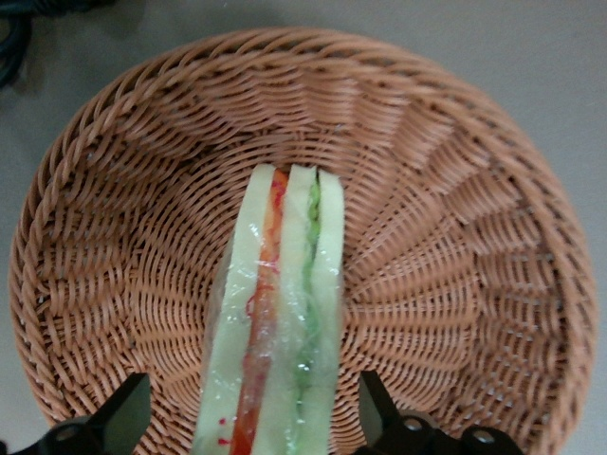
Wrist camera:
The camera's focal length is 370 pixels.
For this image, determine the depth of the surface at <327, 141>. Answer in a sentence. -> Relative to the camera, the surface at <327, 141> sits at a depth of 194 mm.
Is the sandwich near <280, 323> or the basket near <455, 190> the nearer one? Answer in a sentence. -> In this photo, of the sandwich near <280, 323> and the basket near <455, 190>, the one closer to the camera is the sandwich.
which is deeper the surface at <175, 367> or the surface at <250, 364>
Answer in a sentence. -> Between the surface at <250, 364> and the surface at <175, 367>, the one that lies farther from the camera is the surface at <175, 367>.
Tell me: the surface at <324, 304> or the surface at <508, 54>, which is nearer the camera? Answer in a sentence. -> The nearer to the camera, of the surface at <324, 304> and the surface at <508, 54>, is the surface at <324, 304>.
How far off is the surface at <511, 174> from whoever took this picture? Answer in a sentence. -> The surface at <511, 174> sits 167 mm from the camera.
